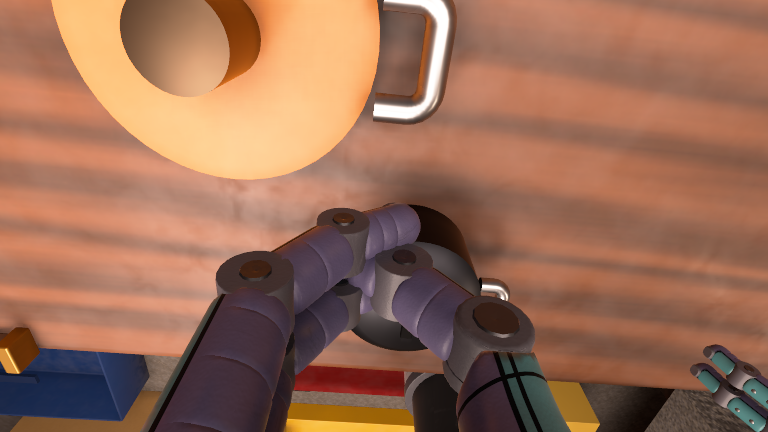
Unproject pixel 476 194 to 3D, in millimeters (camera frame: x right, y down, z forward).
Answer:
(66, -15, 277)

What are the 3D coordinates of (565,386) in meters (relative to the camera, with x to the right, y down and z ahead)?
(0.649, 0.610, 1.385)

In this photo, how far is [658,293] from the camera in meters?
0.323

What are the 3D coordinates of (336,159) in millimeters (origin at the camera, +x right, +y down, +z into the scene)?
(-32, -38, 263)

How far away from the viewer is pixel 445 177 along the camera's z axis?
0.887 ft

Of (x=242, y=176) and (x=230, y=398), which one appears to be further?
(x=242, y=176)

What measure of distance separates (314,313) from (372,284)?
1.3 centimetres

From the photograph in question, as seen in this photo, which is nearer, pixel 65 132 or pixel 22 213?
pixel 65 132

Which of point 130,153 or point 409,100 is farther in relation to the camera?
point 130,153

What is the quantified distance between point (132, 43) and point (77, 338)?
0.307 meters

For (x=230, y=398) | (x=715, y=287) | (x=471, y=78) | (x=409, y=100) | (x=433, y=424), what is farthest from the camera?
(x=433, y=424)

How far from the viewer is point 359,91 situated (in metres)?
0.220

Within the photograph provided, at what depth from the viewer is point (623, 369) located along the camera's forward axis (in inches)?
14.52

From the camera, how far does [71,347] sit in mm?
350

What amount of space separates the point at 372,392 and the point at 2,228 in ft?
3.883

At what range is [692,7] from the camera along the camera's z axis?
0.220 meters

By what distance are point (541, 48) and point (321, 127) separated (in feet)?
0.455

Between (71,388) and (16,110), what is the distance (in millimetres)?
1601

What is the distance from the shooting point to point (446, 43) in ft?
0.637

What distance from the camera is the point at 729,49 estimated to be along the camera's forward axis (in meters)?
0.231

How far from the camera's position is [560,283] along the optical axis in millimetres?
317

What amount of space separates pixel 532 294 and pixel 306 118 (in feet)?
0.754

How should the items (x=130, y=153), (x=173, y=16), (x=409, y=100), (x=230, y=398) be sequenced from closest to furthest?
(x=230, y=398) < (x=173, y=16) < (x=409, y=100) < (x=130, y=153)
